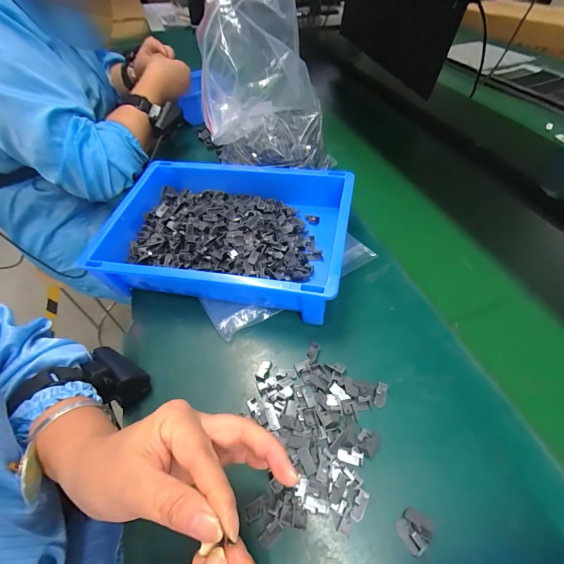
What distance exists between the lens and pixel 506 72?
83.8 cm

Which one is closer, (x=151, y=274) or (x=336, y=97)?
(x=151, y=274)

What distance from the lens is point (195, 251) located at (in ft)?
1.28

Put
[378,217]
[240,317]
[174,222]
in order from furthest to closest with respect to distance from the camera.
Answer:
[378,217], [174,222], [240,317]

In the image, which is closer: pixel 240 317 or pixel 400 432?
pixel 400 432

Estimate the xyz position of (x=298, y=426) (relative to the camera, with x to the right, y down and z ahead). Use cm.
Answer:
(1.5, 13.4, 27.8)

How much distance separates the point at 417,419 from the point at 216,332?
22.6cm

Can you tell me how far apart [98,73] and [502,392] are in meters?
0.88

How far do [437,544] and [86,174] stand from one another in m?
0.64

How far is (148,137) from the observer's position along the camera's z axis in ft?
1.97

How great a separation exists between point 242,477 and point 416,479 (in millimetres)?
149

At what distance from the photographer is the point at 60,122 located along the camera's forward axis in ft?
1.52

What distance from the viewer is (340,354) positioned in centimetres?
32.5

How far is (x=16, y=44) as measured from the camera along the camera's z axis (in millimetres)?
433

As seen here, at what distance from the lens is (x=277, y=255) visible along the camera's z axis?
37.5cm

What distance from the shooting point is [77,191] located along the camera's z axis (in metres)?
0.52

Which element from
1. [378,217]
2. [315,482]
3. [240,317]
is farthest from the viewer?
[378,217]

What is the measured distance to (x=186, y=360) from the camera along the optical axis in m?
0.33

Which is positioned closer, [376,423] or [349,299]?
[376,423]

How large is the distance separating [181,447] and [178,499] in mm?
25

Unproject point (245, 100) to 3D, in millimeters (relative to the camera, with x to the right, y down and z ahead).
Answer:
(-59, -293, 484)

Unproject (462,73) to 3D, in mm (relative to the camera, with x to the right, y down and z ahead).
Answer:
(571, -662, 951)

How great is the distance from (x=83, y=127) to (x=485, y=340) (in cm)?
64.6
